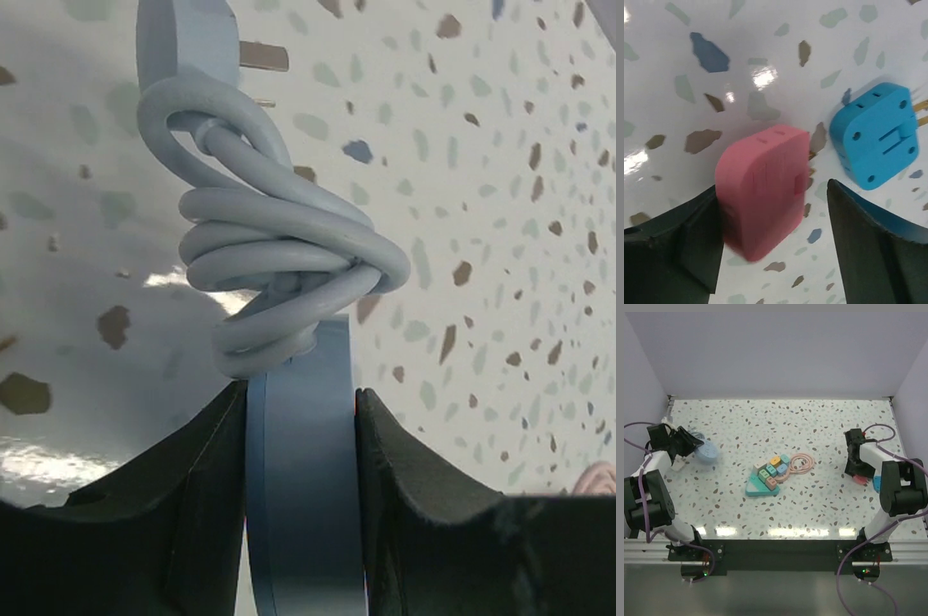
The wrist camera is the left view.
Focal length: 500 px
- Pixel (587,463) and pixel (39,216): distance? Measure in cm. Use a full sentence.
- The direct distance between pixel (587,463) and pixel (39,216) works out to 47.6 centimeters.
- Taking 9 centimeters as the threshold, is pixel (91,323) beyond it from the camera? Return a boolean.
- True
- Work out how far pixel (42,467) is from the camera's viewpoint. Measure in cm. Tell me briefly.
- Pixel (42,467) is at a depth of 18.8 centimeters.
- At what distance from the camera does pixel (587,463) appear? Measure in cm. Tell me briefly.
- Along the camera's viewing axis, pixel (587,463) is 44.6 centimeters out.
- distance camera pixel (0,38)
Measure in cm. Tell me briefly.
- By my estimate, pixel (0,38) is 16.8 centimeters from the camera.
- How far away from the viewer does pixel (522,369) sit? Measure in cm. Tell me briefly.
- The scene depth at pixel (522,369) is 36.6 centimeters.
